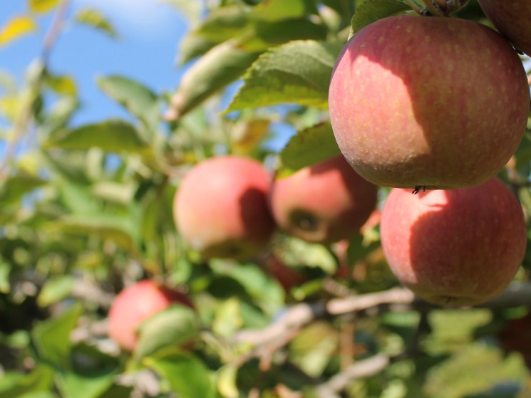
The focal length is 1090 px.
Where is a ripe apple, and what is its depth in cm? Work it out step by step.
Pixel: (428, 102)
Edge pixels: (329, 100), (527, 104)
Apparent span = sqrt((527 - 329)**2 + (104 - 100)**2) = 198 px
Physical span ~ 7.3 cm
Depth = focal length * physical span / apparent span = 1090 * 7.3 / 198 = 40.2 cm
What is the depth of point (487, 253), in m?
0.509
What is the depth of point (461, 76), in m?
0.394
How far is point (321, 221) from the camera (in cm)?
71.2
